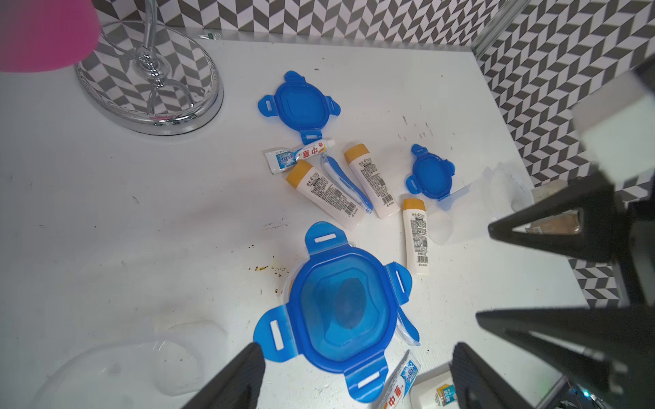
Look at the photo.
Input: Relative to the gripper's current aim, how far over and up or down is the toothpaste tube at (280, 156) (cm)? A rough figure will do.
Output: 10 cm left, 1 cm up
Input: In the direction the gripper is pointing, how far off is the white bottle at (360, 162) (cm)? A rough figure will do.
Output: Around 30 cm
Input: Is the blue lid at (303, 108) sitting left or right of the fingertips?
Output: Left
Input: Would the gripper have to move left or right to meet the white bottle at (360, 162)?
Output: Right
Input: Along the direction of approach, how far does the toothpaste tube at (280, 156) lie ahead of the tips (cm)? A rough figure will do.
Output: Around 27 cm
